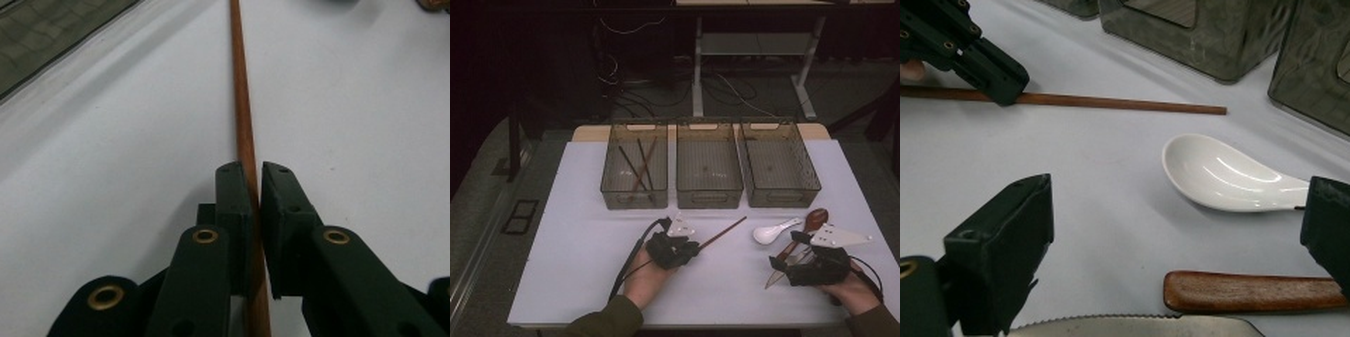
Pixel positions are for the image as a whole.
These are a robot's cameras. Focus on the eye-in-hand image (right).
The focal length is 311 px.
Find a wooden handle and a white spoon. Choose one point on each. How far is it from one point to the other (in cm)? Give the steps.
Wooden handle: at (1251, 292), depth ≈ 12.3 cm
White spoon: at (1226, 178), depth ≈ 15.9 cm
Offset across the image ≈ 4.4 cm
Depth offset = 15.9 - 12.3 = 3.6 cm
Total distance = √(offset across the image² + depth offset²) = √(4.4² + 3.6²) = 5.7 cm
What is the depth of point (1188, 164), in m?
0.159
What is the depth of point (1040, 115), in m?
0.215
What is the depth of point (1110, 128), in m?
0.201
